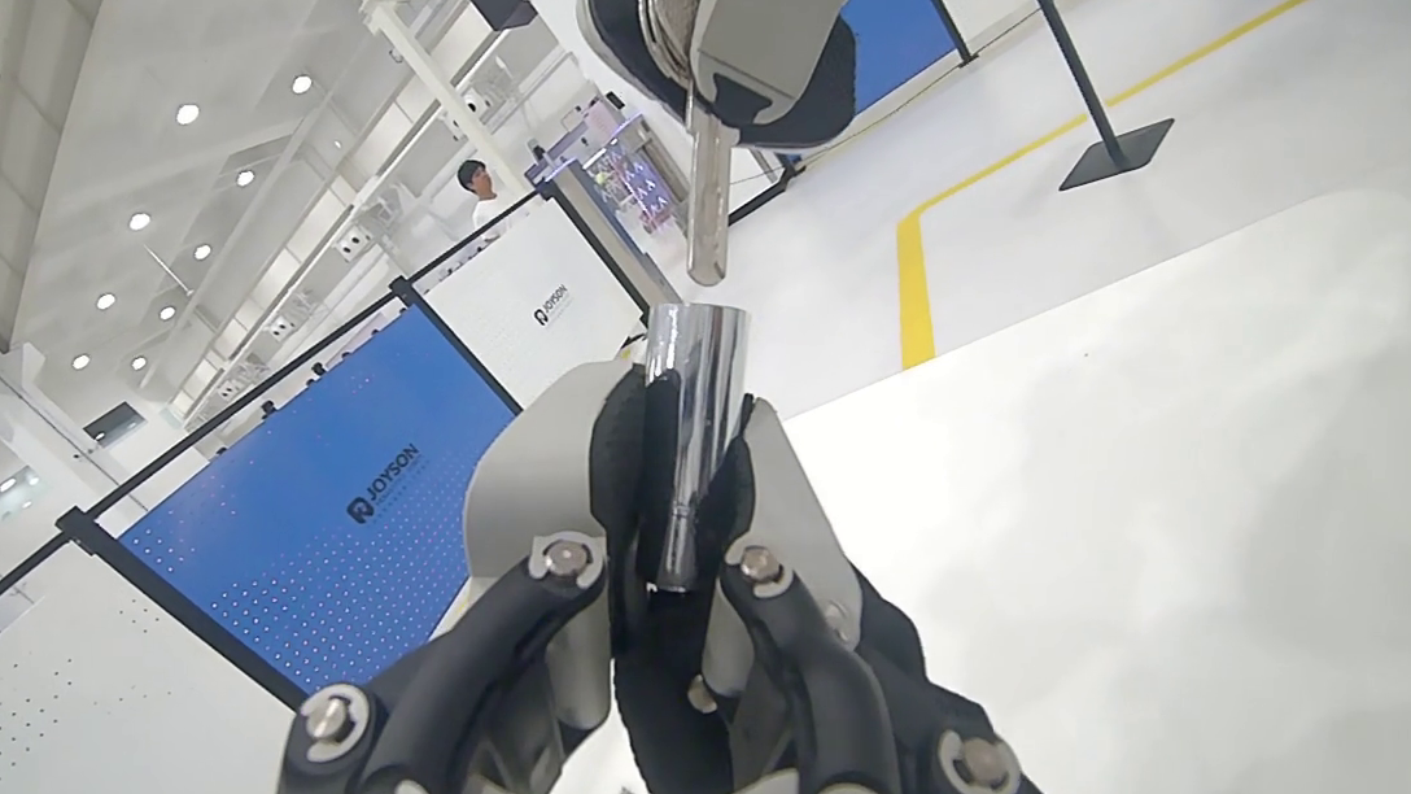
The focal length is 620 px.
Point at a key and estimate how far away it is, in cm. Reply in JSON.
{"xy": [708, 203], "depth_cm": 11.3}
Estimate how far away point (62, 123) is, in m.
4.720
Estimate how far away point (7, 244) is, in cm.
514.6
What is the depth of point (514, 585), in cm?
7.8
